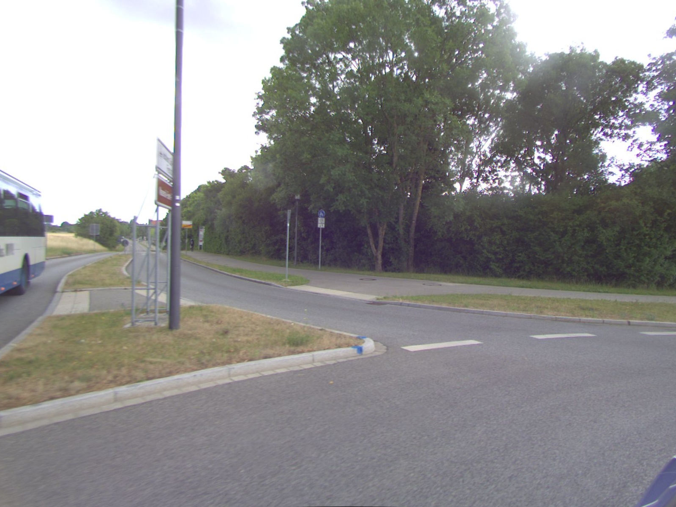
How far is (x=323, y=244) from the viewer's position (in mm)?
28230

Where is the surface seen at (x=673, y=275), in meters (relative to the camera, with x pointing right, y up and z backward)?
(14.44, -0.92, -17.66)

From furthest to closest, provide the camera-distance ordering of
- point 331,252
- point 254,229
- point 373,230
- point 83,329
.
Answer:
point 254,229 > point 331,252 > point 373,230 > point 83,329

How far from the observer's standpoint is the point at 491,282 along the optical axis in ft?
57.7

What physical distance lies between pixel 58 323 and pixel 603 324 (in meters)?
10.5

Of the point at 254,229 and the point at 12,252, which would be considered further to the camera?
the point at 254,229

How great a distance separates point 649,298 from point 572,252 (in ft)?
15.8

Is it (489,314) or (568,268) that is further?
(568,268)

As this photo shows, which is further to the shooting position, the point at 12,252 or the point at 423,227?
the point at 423,227

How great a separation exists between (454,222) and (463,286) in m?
6.22

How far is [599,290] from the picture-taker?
1596 centimetres

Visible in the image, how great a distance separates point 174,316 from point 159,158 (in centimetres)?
262

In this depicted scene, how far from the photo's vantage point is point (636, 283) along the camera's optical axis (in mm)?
17703

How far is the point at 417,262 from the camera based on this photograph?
88.3 feet

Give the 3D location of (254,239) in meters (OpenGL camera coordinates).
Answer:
(-6.64, 1.09, -33.48)

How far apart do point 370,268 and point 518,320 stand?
15.1 metres

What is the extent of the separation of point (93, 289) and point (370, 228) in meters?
13.4

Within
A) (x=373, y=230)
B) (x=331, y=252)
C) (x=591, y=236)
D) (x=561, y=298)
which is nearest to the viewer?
(x=561, y=298)

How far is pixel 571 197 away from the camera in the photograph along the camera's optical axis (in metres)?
18.2

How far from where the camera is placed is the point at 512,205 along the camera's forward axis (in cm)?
2074

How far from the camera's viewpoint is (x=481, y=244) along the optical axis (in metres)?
20.5

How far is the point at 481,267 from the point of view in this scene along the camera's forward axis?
21007 mm

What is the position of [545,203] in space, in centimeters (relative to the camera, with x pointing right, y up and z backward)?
(951, 219, -1895)
